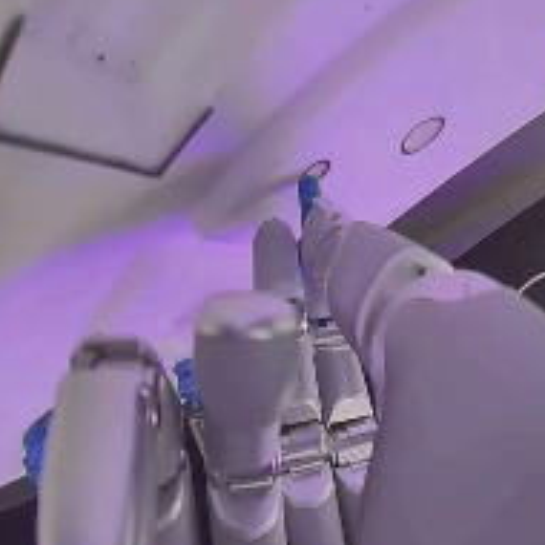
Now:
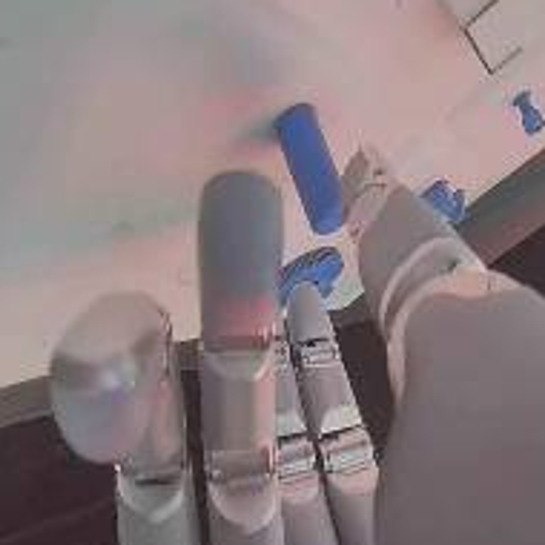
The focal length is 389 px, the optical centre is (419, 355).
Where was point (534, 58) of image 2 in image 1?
[318, 105]
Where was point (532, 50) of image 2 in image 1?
[303, 91]
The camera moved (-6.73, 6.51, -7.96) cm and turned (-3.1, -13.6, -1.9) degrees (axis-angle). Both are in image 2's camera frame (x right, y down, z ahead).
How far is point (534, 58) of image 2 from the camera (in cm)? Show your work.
Same point in image 1: (318, 105)
Lens distortion: too large to triangulate
Depth ≈ 18.7 cm
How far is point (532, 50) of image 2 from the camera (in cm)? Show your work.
Same point in image 1: (303, 91)
Lens distortion: too large to triangulate
Depth ≈ 17.8 cm
